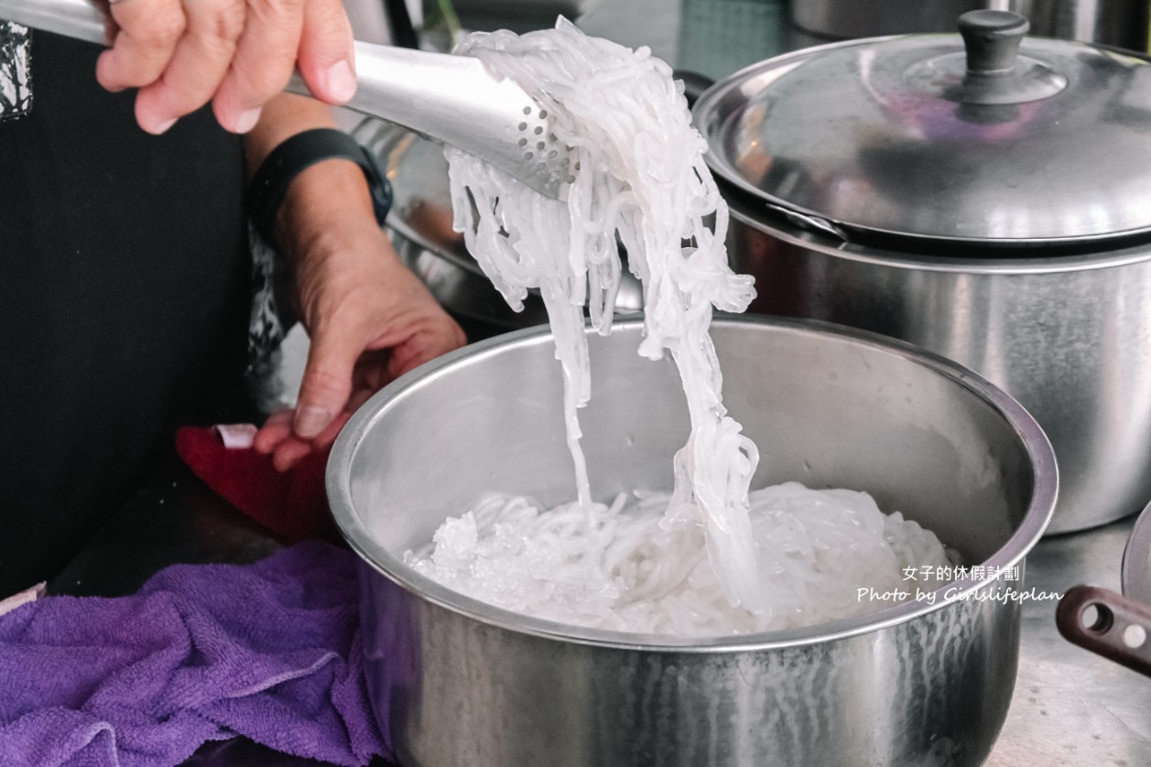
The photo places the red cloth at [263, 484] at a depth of 91.6 centimetres.
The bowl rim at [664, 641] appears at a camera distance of 67.0 centimetres.
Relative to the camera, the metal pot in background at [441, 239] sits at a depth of 100.7 centimetres.
